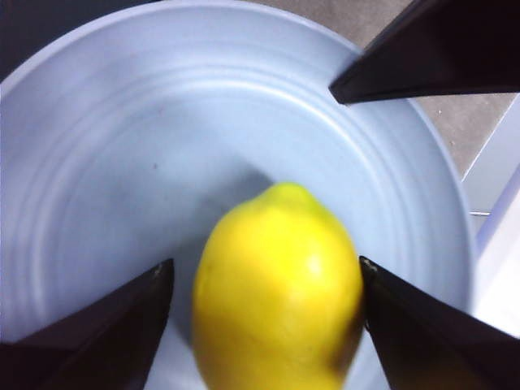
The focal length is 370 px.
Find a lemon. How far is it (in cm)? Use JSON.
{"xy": [279, 288], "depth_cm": 9.0}
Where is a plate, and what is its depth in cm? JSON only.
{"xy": [154, 118], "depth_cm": 14.3}
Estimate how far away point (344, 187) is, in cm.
16.4
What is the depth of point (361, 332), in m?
0.106
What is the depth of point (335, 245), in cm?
10.3
